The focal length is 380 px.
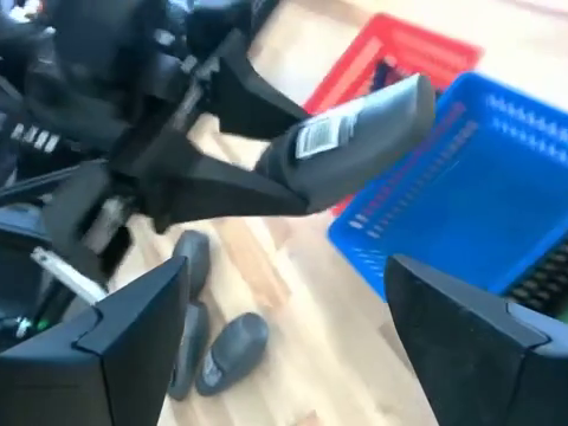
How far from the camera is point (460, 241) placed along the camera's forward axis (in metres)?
0.293

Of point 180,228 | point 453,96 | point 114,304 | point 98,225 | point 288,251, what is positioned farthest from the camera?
point 180,228

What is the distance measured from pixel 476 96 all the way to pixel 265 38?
336 millimetres

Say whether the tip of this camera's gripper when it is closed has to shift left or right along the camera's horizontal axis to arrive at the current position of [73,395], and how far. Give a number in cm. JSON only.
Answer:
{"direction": "left", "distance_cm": 3.1}

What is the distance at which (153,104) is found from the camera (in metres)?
0.187

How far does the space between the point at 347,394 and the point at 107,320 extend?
0.956 feet

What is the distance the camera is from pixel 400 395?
0.953ft

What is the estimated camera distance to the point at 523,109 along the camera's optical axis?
9.91 inches

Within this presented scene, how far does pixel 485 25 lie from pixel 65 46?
1.068ft

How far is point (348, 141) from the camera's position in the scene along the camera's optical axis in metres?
0.162

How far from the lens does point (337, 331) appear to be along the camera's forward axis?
0.336 metres

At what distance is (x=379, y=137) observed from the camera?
0.156m

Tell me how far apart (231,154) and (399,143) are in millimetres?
371

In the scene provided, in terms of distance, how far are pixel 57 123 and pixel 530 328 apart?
8.36 inches

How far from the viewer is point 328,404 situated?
0.323 metres

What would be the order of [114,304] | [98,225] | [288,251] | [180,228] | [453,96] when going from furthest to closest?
[180,228] > [288,251] > [453,96] > [98,225] > [114,304]

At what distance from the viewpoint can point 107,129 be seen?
187 mm

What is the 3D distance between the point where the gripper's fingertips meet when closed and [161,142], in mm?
93

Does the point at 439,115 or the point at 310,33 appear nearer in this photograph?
the point at 439,115

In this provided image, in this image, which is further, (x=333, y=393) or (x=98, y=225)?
(x=333, y=393)

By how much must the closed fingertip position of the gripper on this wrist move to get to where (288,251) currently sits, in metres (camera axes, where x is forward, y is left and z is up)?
(0.288, 0.000, -0.021)

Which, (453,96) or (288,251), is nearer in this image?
(453,96)

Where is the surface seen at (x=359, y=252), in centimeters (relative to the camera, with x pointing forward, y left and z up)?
(29.4, -5.6, -3.0)

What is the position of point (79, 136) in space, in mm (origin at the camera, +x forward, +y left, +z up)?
(197, 108, 40)

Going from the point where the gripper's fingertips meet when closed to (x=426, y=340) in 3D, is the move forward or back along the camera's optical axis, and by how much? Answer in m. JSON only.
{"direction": "back", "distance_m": 0.022}

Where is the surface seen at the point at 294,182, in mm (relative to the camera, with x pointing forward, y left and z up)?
(181, -4, 14)

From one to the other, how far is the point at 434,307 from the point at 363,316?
0.830 feet
